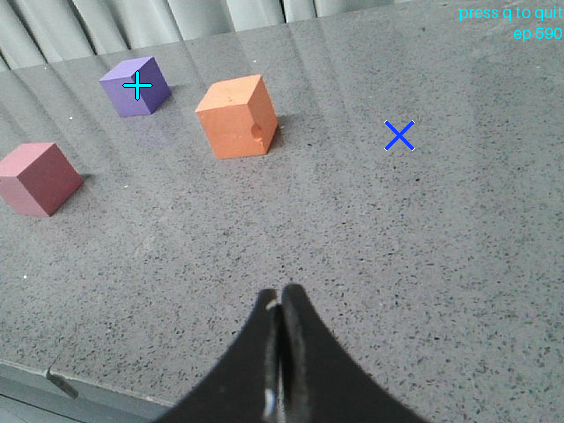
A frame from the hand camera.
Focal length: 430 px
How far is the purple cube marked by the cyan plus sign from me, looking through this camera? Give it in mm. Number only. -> 595
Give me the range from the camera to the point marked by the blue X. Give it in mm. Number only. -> 413
